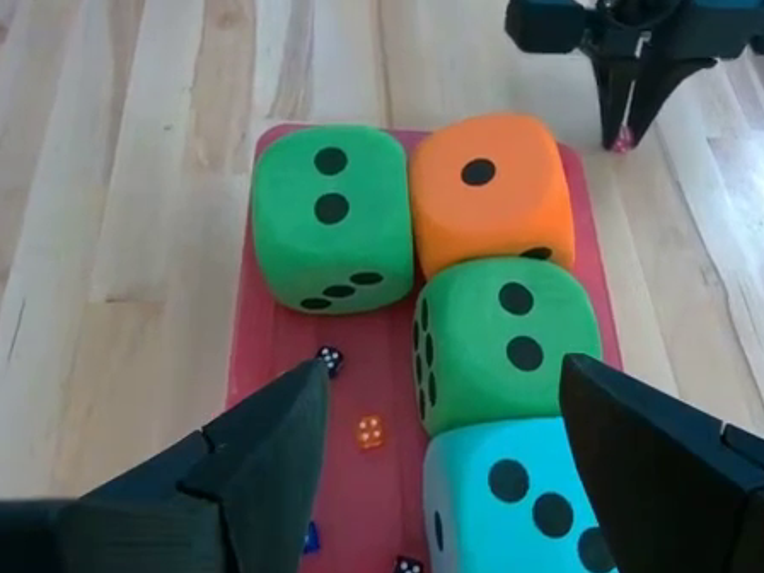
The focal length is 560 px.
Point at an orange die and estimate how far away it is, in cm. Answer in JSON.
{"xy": [491, 205], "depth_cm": 27.2}
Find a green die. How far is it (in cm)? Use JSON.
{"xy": [331, 227], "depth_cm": 26.6}
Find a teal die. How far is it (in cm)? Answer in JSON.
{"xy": [517, 546], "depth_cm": 21.4}
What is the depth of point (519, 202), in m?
0.271
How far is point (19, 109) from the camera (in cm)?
37.3
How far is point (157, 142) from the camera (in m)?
0.375
